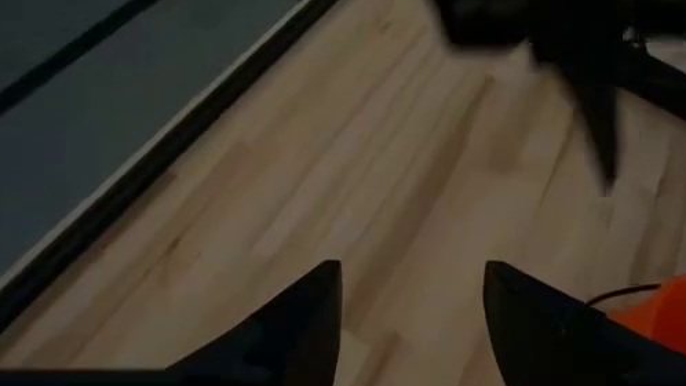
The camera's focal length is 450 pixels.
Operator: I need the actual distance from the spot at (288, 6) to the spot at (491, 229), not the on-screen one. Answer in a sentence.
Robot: The distance of the spot at (288, 6) from the spot at (491, 229) is about 1665 mm.
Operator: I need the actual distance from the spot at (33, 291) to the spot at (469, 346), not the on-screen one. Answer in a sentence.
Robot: The distance of the spot at (33, 291) from the spot at (469, 346) is about 426 mm.
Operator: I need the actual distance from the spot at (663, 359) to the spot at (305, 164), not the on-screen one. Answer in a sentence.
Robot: The distance of the spot at (663, 359) from the spot at (305, 164) is about 492 mm.
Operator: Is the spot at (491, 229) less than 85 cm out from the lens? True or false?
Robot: true
